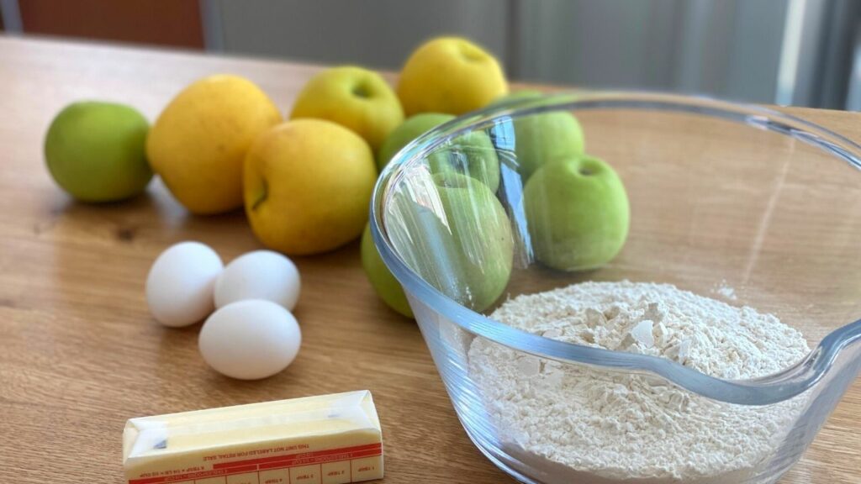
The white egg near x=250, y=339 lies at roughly 763mm from the camera.
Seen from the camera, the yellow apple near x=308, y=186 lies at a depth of 866mm.
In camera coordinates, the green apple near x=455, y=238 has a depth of 793mm.
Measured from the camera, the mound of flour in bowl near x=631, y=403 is 678mm away.
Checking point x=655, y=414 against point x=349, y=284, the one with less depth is point x=655, y=414.
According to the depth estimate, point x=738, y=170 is 899mm from the camera.
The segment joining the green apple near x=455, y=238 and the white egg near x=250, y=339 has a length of 128mm.
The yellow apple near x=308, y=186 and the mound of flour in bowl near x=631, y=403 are 278mm apart.
